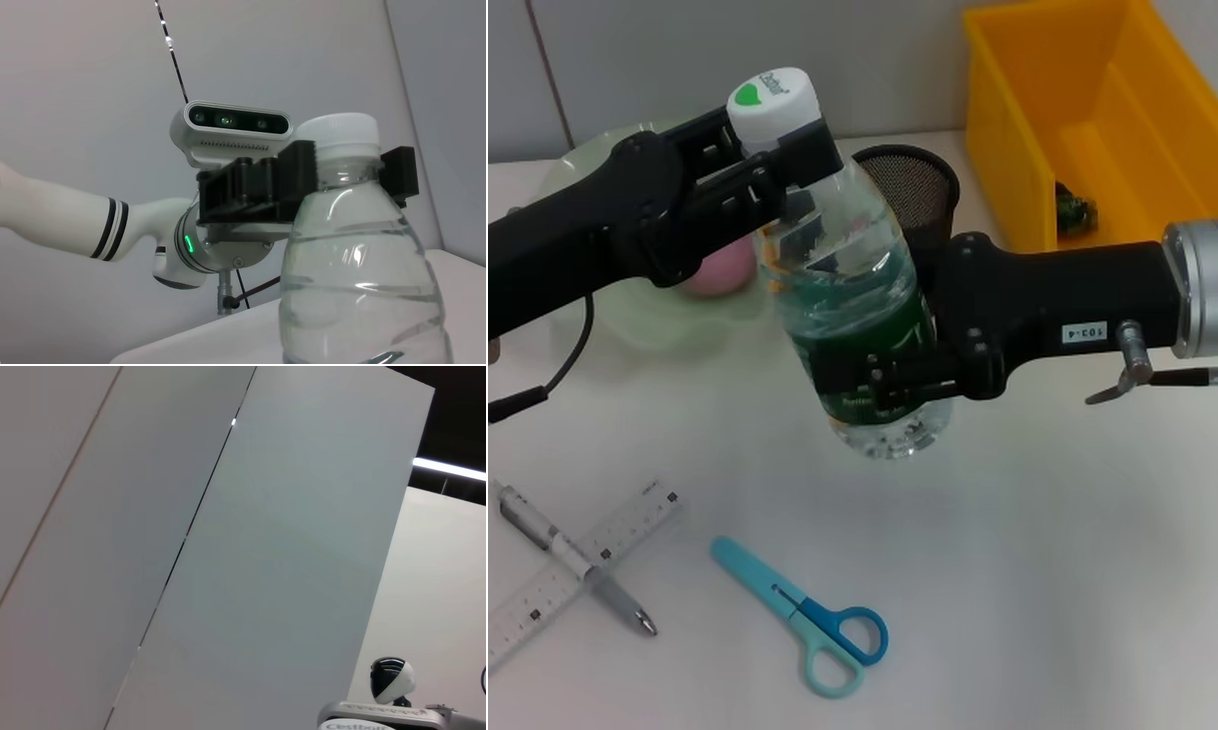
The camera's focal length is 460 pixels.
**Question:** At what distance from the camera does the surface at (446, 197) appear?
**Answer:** approximately 77.4 centimeters

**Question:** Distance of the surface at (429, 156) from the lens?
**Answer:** approximately 78.6 centimeters

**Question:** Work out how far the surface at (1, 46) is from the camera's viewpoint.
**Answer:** approximately 68.6 centimeters

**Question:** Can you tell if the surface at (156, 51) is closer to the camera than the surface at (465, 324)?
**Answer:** no

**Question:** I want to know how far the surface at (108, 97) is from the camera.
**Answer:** approximately 73.2 centimeters

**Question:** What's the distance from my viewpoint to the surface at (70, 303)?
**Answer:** approximately 75.1 centimeters

